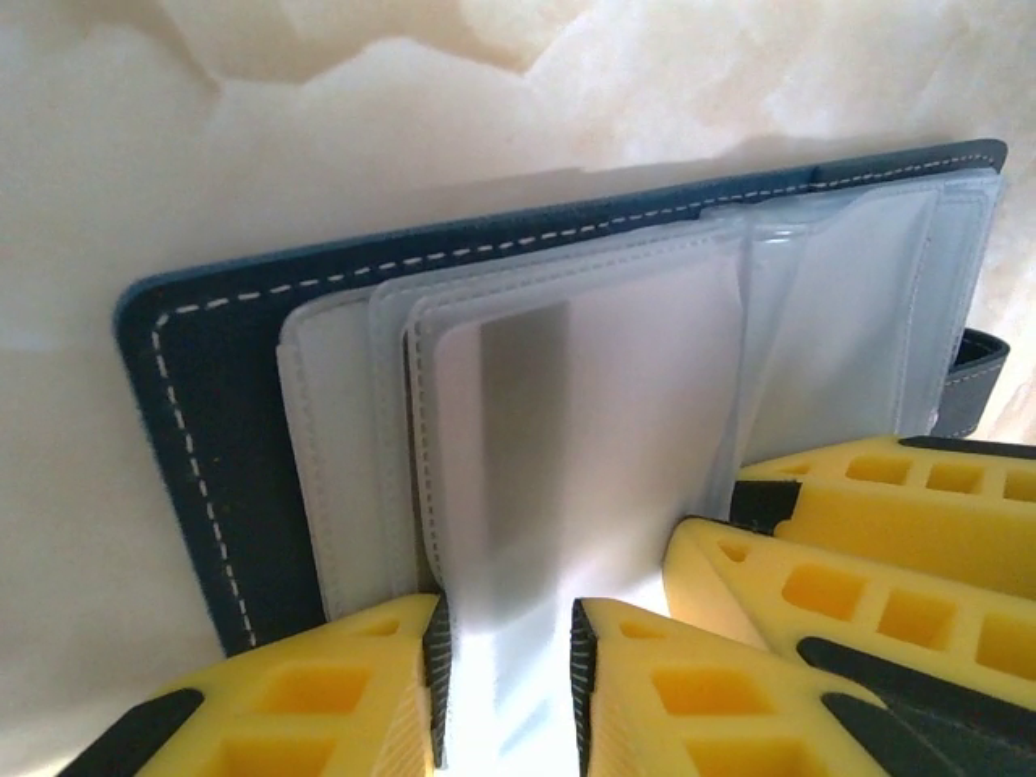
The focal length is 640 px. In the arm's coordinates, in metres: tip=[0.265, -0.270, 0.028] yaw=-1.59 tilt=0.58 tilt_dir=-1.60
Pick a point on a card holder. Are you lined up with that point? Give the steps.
Card holder: at (203, 405)
Going straight down, the gripper lands at: (500, 612)
Gap right in the image ≈ -0.033 m
Gap up in the image ≈ 0.041 m
Image right, in the arm's axes = (cos(yaw), sin(yaw)) = (cos(-1.59), sin(-1.59)) = (-0.019, -1.000)
Image up, in the arm's axes = (-sin(yaw), cos(yaw)) = (1.000, -0.019)
Move = gap right × image right + gap up × image up = -0.033 × (-0.019, -1.000) + 0.041 × (1.000, -0.019) = (0.042, 0.032) m
New position = tip + move = (0.265, -0.270) + (0.042, 0.032) = (0.307, -0.238) m
Distance to move = √(0.042² + 0.032²) = 0.053 m
Lined up (within 0.02 m)? 0.053 ≥ 0.02, so no
